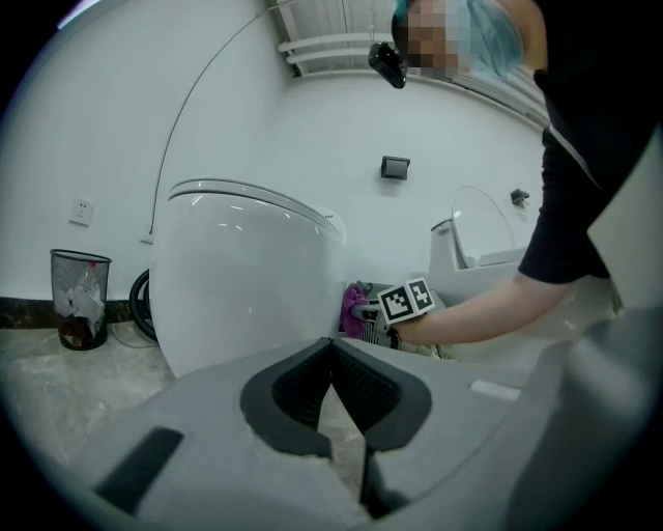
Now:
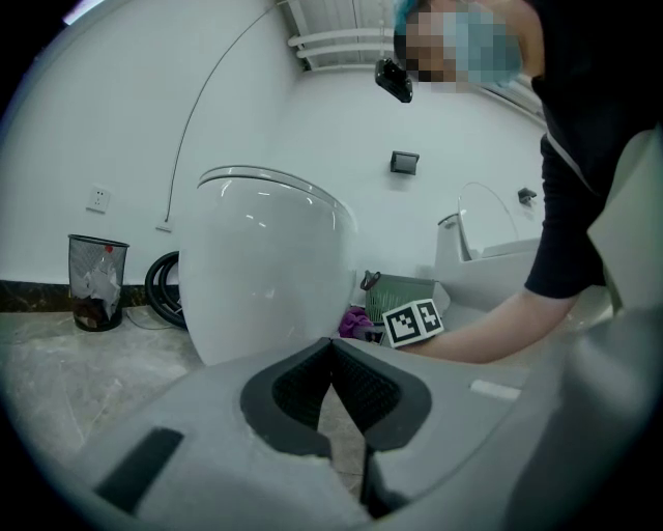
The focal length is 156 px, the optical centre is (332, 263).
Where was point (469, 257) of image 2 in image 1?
[465, 265]
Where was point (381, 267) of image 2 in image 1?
[373, 276]
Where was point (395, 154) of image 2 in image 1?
[385, 159]
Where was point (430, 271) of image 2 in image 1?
[424, 278]
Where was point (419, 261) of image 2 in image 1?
[411, 268]
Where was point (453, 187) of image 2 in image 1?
[445, 191]
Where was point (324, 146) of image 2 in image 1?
[313, 152]
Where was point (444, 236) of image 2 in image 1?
[438, 243]
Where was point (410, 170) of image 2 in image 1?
[401, 175]
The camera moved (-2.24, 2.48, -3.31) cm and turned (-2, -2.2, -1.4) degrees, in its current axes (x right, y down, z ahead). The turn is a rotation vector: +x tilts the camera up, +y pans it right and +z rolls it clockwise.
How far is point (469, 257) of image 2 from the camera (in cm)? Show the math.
In image 1: (465, 265)
Lens distortion: too large to triangulate
Depth by eye ~ 49.4 cm
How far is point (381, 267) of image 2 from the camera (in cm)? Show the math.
In image 1: (373, 276)
Lens distortion: small
With the camera's turn undone = (373, 276) rotated by (2, 2.2, 1.4) degrees = (379, 272)
Shift in y = 272 - 267 = 5 px, too small to triangulate
Depth by eye ~ 92.1 cm
